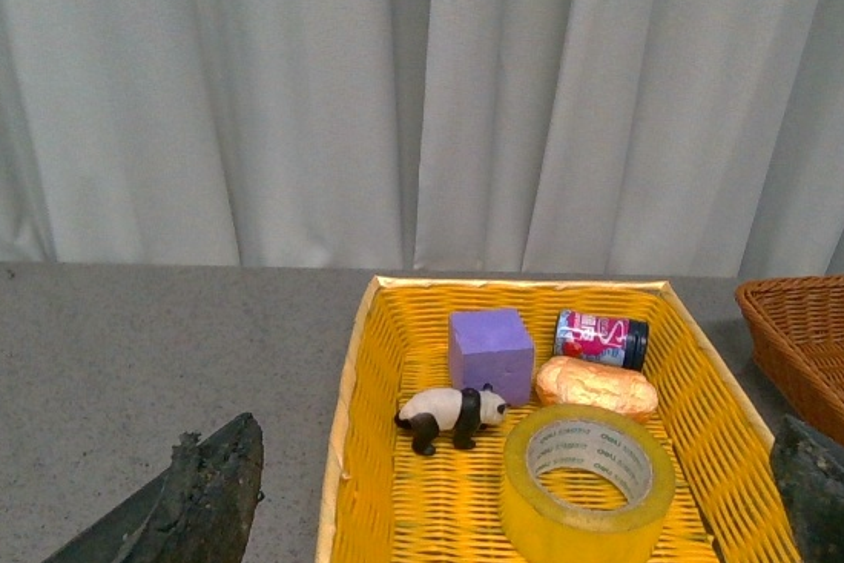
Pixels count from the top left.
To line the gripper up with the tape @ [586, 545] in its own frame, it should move 6.8 centimeters right and 22.5 centimeters down.
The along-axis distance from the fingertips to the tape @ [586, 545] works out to 16.7 centimeters.
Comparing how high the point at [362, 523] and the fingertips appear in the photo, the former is lower.
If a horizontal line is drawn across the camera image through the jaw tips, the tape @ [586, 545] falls below it.
